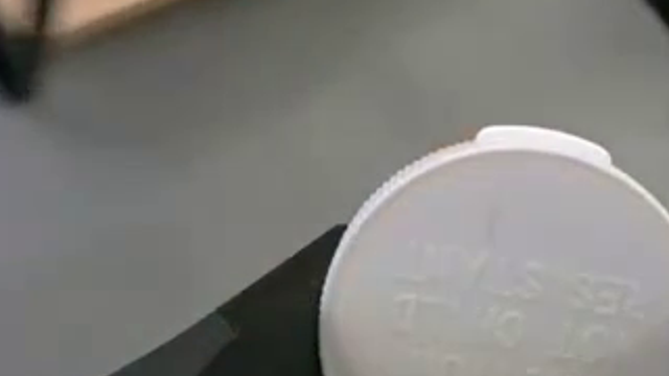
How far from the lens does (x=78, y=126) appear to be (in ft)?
0.912

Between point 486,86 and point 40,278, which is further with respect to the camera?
point 486,86

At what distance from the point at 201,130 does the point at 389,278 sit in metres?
0.235

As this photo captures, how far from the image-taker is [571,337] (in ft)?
0.240

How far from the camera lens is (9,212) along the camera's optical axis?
0.849 feet

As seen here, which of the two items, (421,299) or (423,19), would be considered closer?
(421,299)

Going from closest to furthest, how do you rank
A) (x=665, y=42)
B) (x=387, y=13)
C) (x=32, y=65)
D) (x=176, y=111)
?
(x=32, y=65), (x=176, y=111), (x=387, y=13), (x=665, y=42)

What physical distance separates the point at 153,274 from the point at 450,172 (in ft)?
0.715

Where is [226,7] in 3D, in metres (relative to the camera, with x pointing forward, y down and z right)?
(0.324, -0.086, -0.050)

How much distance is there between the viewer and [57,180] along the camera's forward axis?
0.882 ft

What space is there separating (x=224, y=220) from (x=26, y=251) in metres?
0.072

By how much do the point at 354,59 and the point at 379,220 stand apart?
0.281 m

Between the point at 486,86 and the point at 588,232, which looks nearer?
the point at 588,232

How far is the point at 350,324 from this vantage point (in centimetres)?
7.8

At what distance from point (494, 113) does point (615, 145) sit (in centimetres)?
10.0

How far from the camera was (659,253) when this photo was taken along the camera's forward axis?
71 mm

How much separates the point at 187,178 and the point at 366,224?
0.732 feet

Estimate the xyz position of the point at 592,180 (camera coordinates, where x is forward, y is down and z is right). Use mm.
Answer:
(71, -1, 28)

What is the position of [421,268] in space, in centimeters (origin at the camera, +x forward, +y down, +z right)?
(7.6, 0.9, 1.0)

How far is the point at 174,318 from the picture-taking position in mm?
272

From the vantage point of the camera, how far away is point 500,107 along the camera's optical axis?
0.385 meters

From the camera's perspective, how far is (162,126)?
29.3cm

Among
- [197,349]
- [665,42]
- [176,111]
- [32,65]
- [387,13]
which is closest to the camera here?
[197,349]
